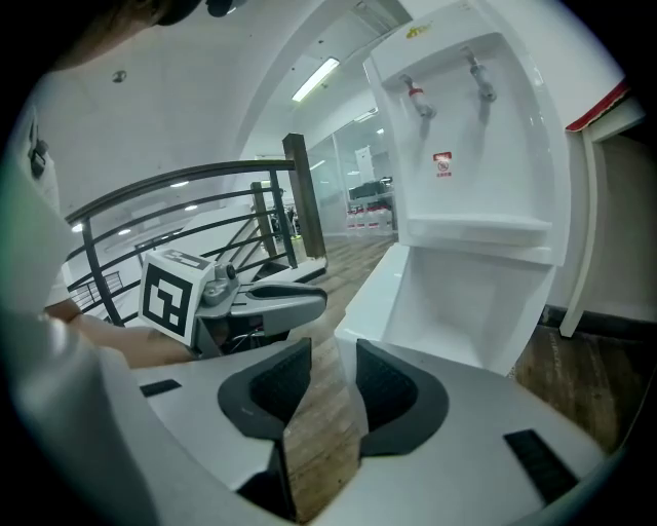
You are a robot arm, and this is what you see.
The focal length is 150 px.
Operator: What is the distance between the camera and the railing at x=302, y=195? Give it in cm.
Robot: 125.7 cm
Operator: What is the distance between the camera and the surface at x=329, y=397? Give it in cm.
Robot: 37.6 cm
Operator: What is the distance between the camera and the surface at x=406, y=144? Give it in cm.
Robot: 24.0 cm
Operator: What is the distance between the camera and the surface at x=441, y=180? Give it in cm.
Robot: 22.6 cm
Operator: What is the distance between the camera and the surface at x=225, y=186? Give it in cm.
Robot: 353.1 cm
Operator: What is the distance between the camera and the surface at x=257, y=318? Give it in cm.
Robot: 13.9 cm
